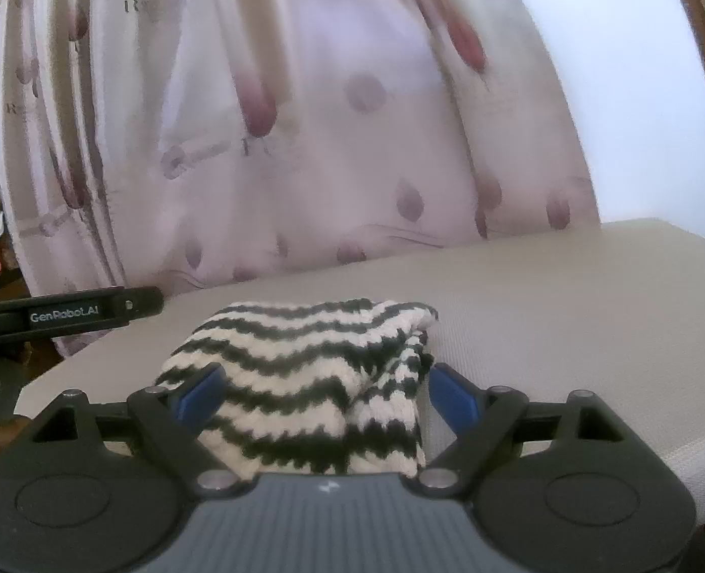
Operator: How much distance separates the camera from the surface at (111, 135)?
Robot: 68.4 cm
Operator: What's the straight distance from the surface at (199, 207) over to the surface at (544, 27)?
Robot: 81.2 cm
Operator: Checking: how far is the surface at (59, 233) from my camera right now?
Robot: 80.7 cm
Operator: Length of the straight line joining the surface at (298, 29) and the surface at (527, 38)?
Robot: 42.5 cm
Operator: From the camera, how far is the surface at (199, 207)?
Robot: 77.8 cm
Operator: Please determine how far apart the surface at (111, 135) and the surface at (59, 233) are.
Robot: 34.9 cm
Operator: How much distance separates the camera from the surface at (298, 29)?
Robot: 58.7 cm
